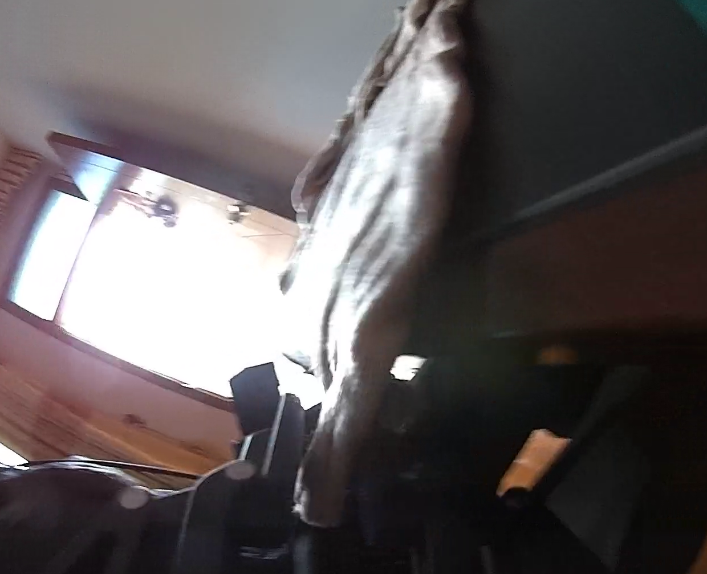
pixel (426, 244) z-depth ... 0.092 meters.
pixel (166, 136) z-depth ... 1.197 meters.
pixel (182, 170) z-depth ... 1.324 meters.
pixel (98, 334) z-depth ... 1.899 meters.
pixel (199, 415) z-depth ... 1.779 meters.
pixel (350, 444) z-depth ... 0.075 meters.
